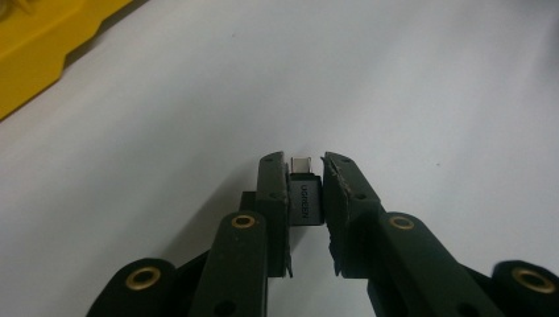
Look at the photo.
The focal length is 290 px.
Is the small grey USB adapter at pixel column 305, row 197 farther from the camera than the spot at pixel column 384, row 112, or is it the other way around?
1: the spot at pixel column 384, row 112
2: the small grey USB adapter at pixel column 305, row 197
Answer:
1
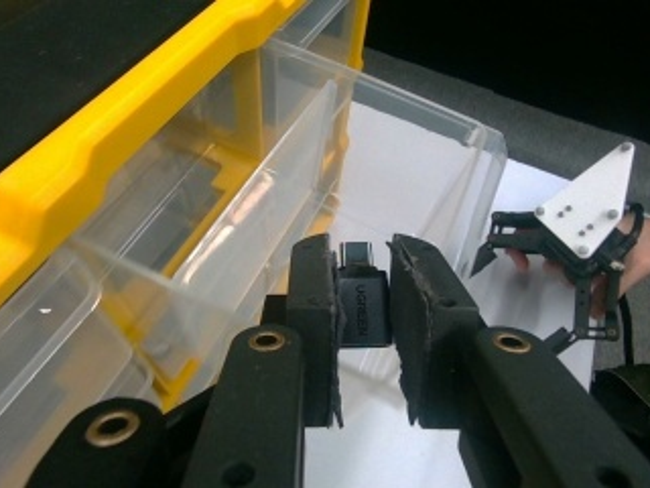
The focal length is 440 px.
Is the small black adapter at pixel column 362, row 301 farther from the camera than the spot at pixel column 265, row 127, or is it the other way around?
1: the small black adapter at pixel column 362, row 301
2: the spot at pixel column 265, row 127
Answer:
2
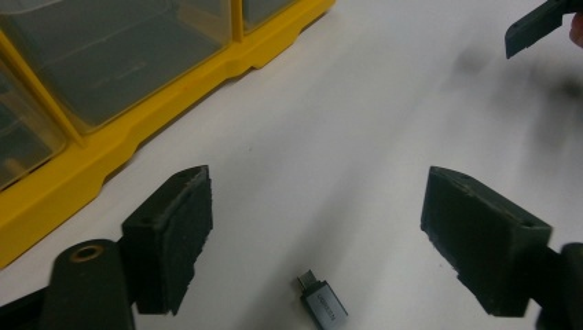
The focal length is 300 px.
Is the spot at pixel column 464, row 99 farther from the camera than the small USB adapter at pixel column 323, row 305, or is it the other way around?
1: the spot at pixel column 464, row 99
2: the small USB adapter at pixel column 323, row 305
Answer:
1
